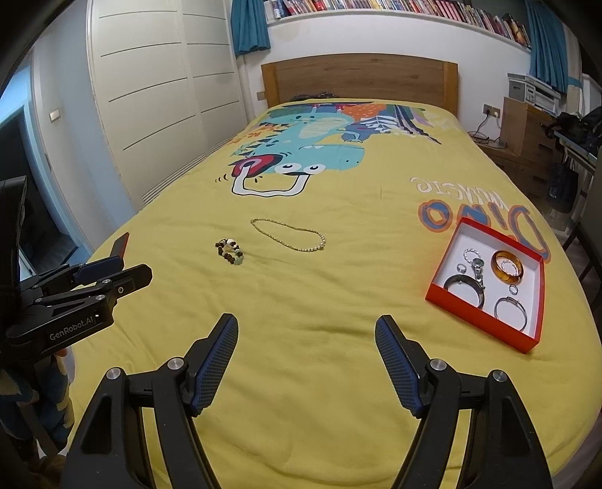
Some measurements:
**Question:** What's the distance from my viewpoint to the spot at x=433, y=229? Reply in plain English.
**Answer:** I'd say 40.7 cm.

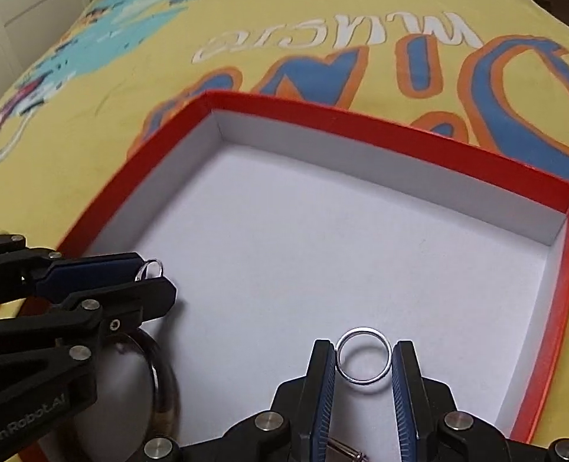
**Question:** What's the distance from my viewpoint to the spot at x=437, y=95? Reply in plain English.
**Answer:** I'd say 20.2 cm.

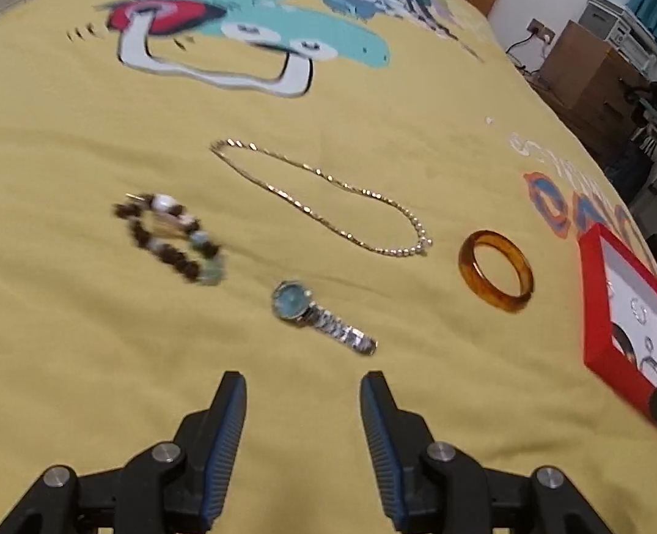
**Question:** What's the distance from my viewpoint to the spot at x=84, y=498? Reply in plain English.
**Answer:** I'd say 5.8 cm.

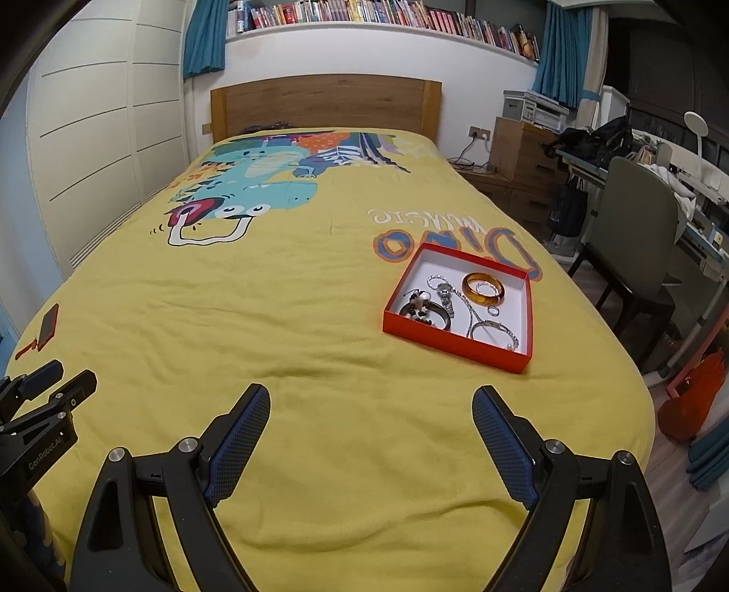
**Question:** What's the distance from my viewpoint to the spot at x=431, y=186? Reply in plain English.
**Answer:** I'd say 90.6 cm.

